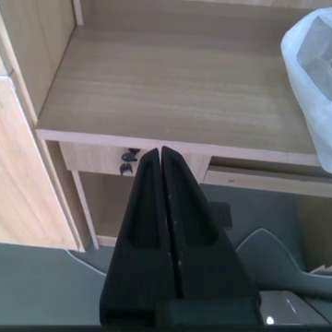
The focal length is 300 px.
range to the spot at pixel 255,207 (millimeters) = 1188
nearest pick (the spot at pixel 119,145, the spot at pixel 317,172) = spot at pixel 119,145
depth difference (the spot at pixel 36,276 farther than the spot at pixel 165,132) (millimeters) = 470
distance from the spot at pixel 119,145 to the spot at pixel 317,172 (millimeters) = 372
